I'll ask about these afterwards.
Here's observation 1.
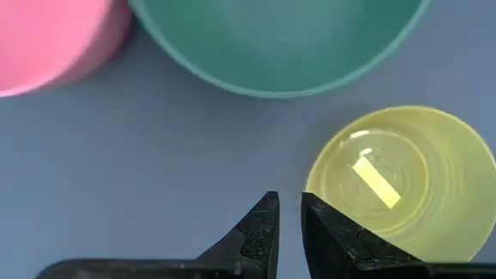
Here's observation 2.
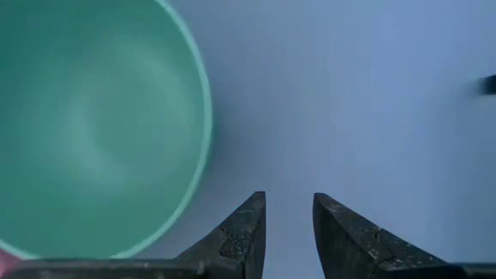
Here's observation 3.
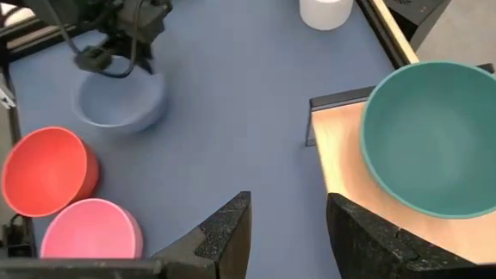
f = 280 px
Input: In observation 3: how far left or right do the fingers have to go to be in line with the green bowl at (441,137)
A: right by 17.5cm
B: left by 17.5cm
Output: A
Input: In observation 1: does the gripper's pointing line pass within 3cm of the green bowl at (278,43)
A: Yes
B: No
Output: B
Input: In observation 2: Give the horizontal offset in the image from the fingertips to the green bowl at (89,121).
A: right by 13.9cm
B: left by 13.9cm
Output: B
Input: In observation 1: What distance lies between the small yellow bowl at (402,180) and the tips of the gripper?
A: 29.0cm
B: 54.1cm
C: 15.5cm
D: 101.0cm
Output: C
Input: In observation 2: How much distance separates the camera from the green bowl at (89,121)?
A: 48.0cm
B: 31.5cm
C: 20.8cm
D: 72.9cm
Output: C
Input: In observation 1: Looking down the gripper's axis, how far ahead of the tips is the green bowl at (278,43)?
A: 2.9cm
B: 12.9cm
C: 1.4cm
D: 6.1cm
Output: B
